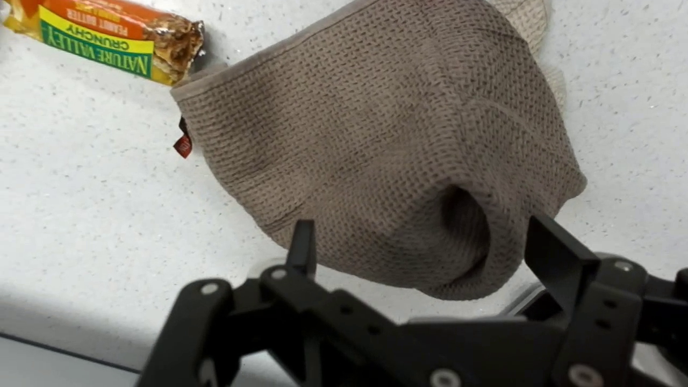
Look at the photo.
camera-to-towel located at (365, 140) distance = 23.6 centimetres.
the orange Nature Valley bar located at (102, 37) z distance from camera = 24.3 centimetres.
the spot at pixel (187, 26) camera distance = 24.7 centimetres.
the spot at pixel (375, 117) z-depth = 23.7 centimetres.
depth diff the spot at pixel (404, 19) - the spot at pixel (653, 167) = -7.4 centimetres.
